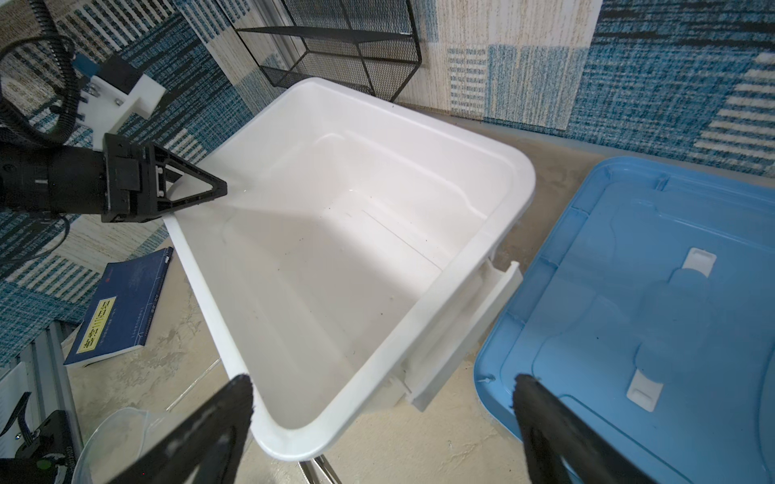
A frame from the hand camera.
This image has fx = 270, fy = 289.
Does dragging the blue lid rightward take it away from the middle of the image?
yes
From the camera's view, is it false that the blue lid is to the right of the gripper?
no
